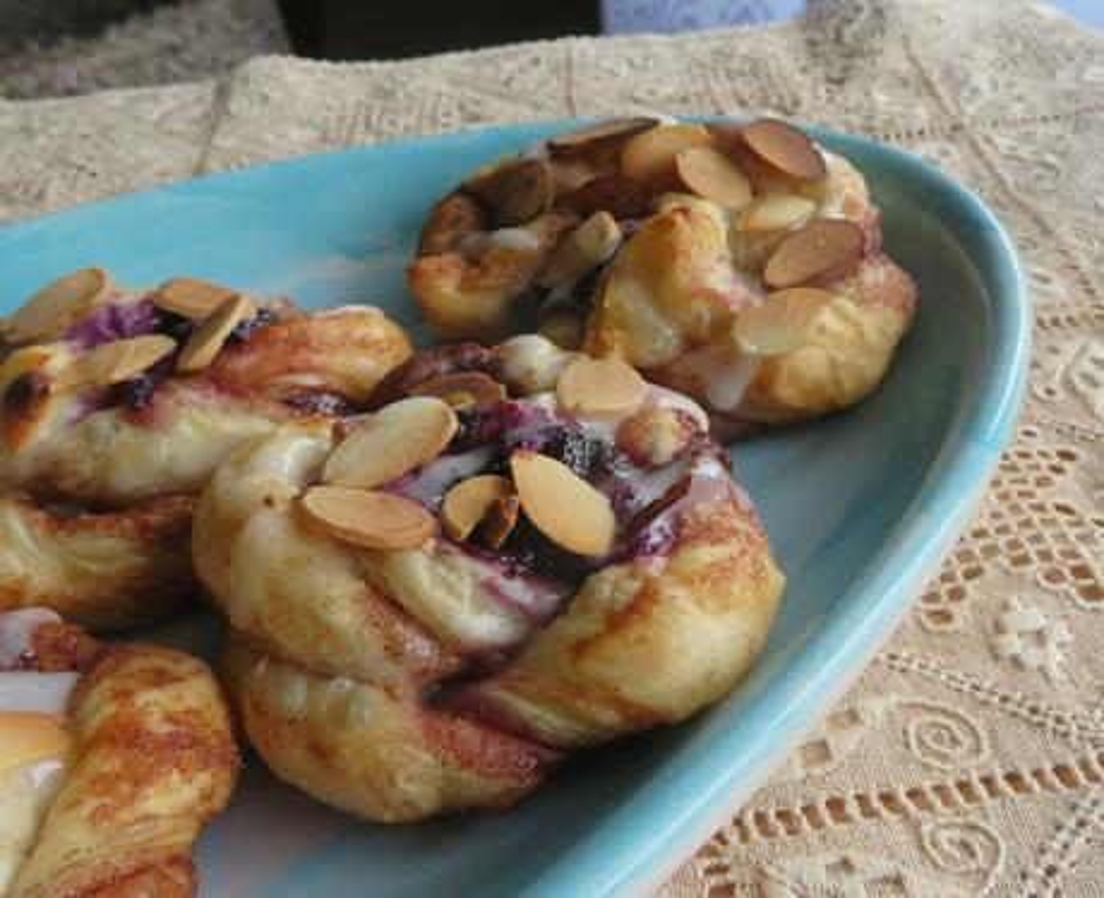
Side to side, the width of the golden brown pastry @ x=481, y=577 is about 7 centimeters.
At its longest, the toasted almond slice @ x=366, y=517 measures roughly 2 centimeters.
